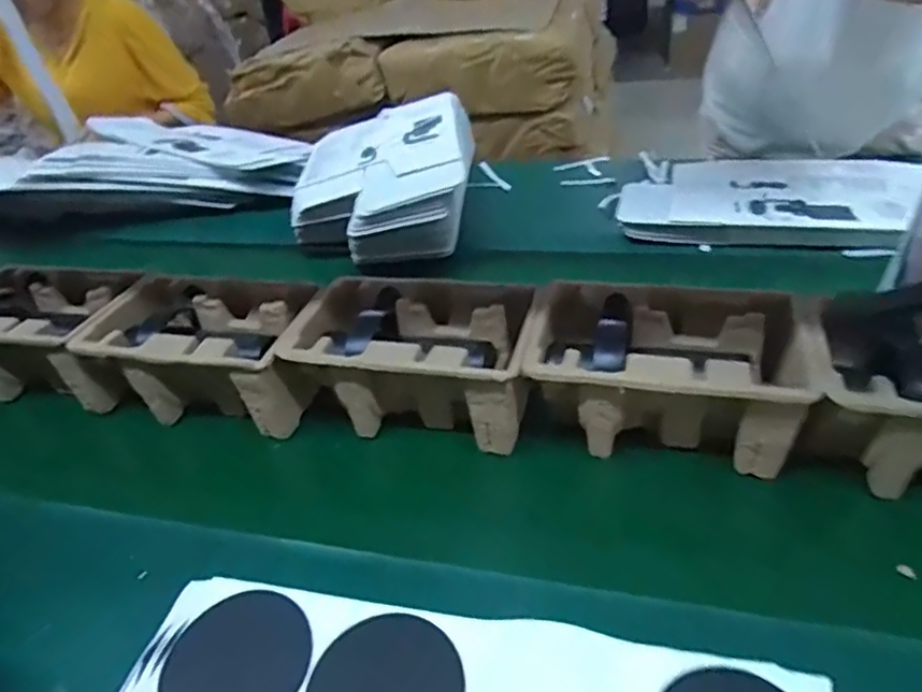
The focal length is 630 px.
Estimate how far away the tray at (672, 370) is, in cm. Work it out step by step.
Edge pixels: (524, 354), (821, 392)
Real span: about 27.4 cm
Apparent span = sqrt((821 - 524)^2 + (392 - 354)^2) = 299 px
Depth = focal length * real span / apparent span = 630 * 27.4 / 299 = 57.7 cm
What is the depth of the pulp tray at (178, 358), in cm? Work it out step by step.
Edge pixels: (72, 351), (288, 363)
Real span: about 23.1 cm
Apparent span = sqrt((288 - 72)^2 + (363 - 351)^2) = 216 px
Depth = focal length * real span / apparent span = 630 * 23.1 / 216 = 67.4 cm
